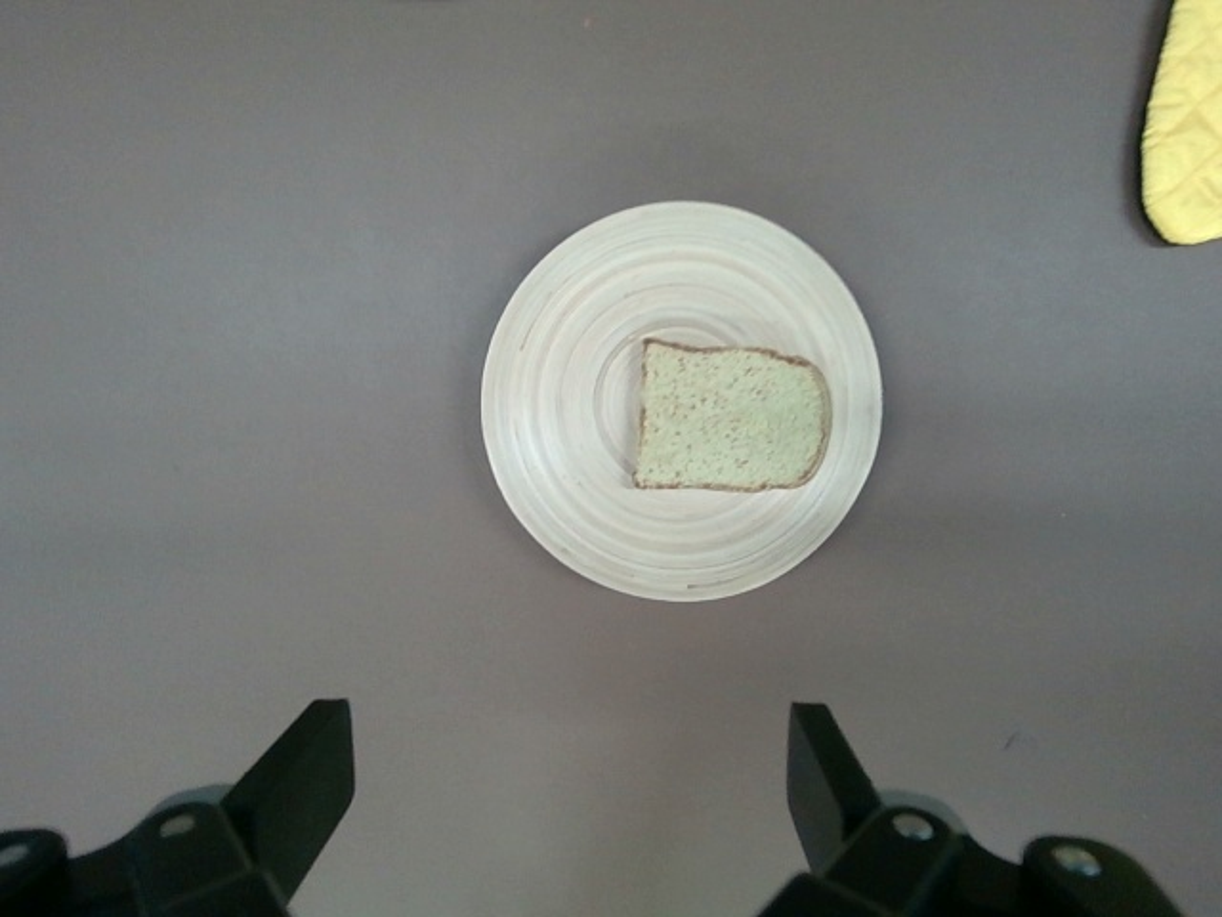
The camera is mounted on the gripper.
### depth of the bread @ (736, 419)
roughly 0.567m

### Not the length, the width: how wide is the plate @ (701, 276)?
roughly 0.302m

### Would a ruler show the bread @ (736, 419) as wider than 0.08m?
yes

